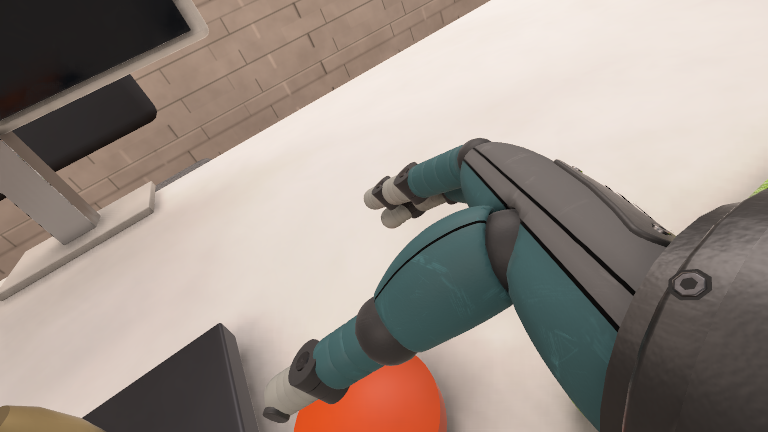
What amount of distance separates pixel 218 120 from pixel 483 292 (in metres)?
2.475

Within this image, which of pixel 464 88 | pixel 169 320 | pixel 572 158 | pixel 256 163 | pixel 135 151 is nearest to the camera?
pixel 572 158

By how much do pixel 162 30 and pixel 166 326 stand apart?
16.92 inches

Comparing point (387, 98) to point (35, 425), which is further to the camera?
point (387, 98)

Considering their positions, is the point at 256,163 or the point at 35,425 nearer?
the point at 35,425

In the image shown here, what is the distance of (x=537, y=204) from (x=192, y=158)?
98.86 inches

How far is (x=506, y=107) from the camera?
1.254 feet

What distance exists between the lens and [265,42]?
7.255ft

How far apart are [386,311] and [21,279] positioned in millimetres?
647

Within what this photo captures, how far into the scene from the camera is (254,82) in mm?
2260

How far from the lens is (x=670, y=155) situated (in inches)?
9.48

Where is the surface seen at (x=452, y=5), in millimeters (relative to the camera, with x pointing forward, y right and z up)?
(2729, 516, 1585)

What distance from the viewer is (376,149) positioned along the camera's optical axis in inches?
16.63

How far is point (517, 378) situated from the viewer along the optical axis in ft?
0.550

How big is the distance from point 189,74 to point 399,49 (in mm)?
1414

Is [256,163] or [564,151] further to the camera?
[256,163]

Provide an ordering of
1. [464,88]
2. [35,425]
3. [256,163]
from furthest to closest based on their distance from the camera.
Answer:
1. [256,163]
2. [464,88]
3. [35,425]

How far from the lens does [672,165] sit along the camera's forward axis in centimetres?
23.3

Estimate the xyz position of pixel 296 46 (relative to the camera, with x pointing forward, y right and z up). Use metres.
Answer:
(2.304, -0.556, 1.078)

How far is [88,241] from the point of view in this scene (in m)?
0.517

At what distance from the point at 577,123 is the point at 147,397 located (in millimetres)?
368

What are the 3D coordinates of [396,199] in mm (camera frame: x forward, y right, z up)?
(161, 6, 7)

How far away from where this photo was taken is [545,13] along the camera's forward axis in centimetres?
58.7
